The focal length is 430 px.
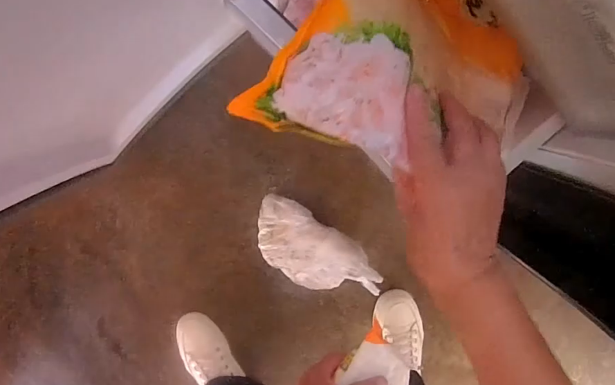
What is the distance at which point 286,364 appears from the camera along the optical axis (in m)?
0.786

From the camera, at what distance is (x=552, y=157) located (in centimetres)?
37.9

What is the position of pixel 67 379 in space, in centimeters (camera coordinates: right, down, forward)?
(-55.5, 39.2, 78.8)

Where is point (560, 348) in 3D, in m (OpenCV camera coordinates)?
(0.606, 0.334, 0.831)

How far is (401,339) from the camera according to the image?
72.2cm

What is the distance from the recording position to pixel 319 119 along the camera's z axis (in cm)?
29.4

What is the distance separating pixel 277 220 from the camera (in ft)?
2.230

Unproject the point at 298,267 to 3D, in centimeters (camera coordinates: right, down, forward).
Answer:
(-1.6, 12.4, 69.3)

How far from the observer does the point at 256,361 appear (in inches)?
30.58

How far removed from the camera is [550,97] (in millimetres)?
381

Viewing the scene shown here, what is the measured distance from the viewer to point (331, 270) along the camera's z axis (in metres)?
0.691

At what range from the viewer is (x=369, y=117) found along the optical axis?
11.48 inches
